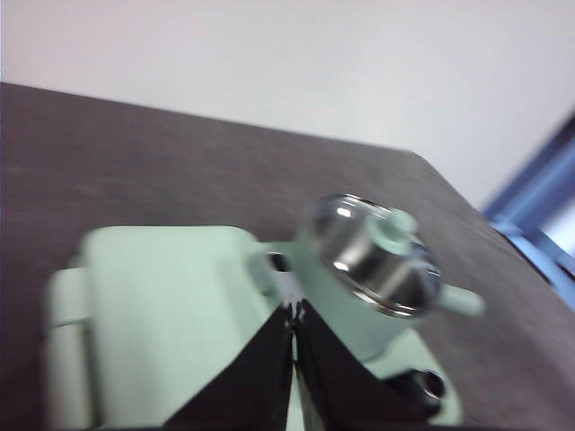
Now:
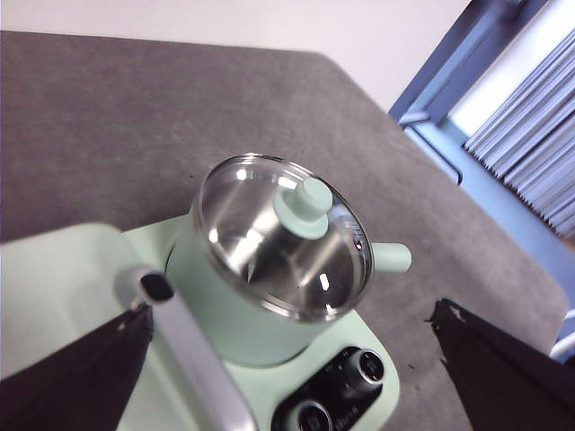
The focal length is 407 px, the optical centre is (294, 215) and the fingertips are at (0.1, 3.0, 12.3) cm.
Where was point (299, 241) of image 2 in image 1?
[385, 258]
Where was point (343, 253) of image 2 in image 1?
[418, 275]
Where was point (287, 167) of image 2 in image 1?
[378, 210]
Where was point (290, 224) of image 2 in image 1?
[379, 242]
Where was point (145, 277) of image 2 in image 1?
[272, 255]
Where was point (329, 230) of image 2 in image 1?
[409, 256]
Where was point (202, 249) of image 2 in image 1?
[311, 252]
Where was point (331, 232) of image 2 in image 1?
[411, 258]
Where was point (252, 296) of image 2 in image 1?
[346, 285]
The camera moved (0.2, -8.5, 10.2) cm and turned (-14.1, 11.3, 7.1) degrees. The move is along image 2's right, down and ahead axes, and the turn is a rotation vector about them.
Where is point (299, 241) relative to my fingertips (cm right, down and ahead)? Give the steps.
Match in image 1: (385, 258)
Lens distortion: small
Corrected for the turn = (385, 258) rotated by (14.1, -11.3, -7.1) degrees = (302, 151)
Shift in y = 151 - 241 = -90 px
Pixels from centre = 151 - 215 = -64 px
Depth = (focal length * move down - pixels from centre * move ahead) / shift = (407 * (-8.5) - (-64) * 10.2) / (-90) = (-3459.5 - (-652.8)) / (-90) = -2806.7 / (-90) = 31.2 cm
Right of the camera = (x - centre x) * depth / focal length = (299 - 294) * 31.2 / 407 = 0.4 cm
Down from the camera = (y - centre y) * depth / focal length = (241 - 215) * 31.2 / 407 = 2.0 cm
Offset = (right, down, depth) - fingertips = (0.4, 2.0, 31.2) - (0.1, 3.0, 12.3) = (0.3, -1.0, 18.9) cm
Is that point where the fingertips would close? no
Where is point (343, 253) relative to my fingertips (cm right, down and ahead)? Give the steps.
Match in image 1: (418, 275)
Lens distortion: small
Corrected for the turn = (418, 275) rotated by (14.1, -11.3, -7.1) degrees = (334, 164)
Shift in y = 164 - 253 = -89 px
Pixels from centre = 164 - 215 = -51 px
Depth = (focal length * move down - pixels from centre * move ahead) / shift = (407 * (-8.5) - (-51) * 10.2) / (-89) = (-3459.5 - (-520.2)) / (-89) = -2939.3 / (-89) = 33.0 cm
Right of the camera = (x - centre x) * depth / focal length = (343 - 294) * 33.0 / 407 = 4.0 cm
Down from the camera = (y - centre y) * depth / focal length = (253 - 215) * 33.0 / 407 = 3.1 cm
Offset = (right, down, depth) - fingertips = (4.0, 3.1, 33.0) - (0.1, 3.0, 12.3) = (3.9, 0.1, 20.7) cm
Is that point where the fingertips would close? no
